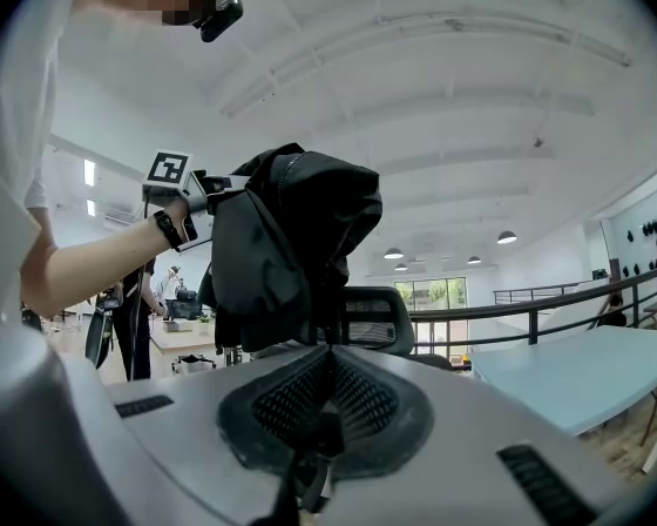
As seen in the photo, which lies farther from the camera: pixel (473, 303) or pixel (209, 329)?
Pixel (473, 303), it's more distant.
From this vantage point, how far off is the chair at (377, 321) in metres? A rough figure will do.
Somewhere near 0.4 meters.
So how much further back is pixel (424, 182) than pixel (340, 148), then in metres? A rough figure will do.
Close to 0.7 meters.
